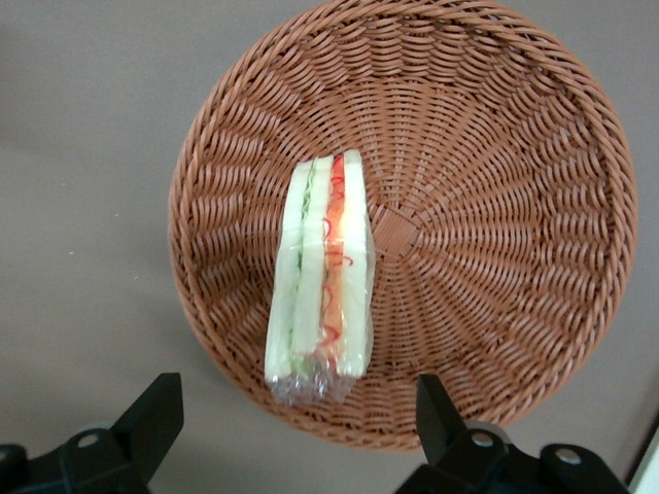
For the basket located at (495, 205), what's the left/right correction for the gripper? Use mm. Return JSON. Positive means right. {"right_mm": 128}
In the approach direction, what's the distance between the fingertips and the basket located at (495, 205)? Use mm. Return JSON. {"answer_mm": 129}
